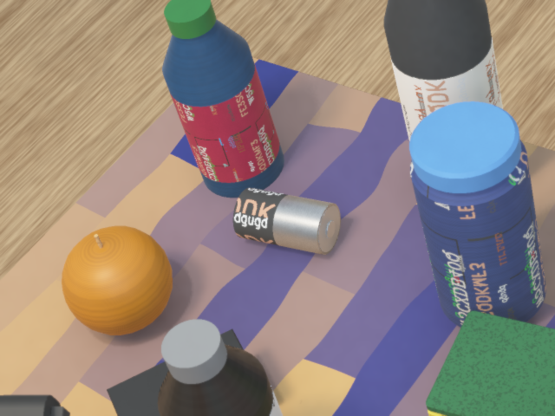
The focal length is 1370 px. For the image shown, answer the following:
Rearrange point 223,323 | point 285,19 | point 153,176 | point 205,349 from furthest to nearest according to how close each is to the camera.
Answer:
point 285,19
point 153,176
point 223,323
point 205,349

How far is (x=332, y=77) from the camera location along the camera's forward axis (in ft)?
6.41

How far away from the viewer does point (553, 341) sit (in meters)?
0.74

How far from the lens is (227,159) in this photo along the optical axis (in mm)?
897

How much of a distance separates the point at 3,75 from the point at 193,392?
1546 mm

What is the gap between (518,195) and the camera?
0.72 meters

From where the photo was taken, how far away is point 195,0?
0.85 metres

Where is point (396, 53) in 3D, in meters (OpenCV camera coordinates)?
(0.069, -0.089, 0.787)

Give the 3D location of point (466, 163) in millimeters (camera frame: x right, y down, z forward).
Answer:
(97, -23, 706)

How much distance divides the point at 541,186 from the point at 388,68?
1.09m

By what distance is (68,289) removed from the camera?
0.83 m

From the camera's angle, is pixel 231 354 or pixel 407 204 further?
pixel 407 204

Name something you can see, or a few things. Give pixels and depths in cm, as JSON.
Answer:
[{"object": "bottle", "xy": [219, 100], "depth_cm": 86.2}]

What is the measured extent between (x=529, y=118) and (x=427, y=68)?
3.456ft

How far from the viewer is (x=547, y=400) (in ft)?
2.34

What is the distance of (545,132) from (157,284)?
1048 millimetres

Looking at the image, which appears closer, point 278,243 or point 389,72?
point 278,243

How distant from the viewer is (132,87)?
2.04m
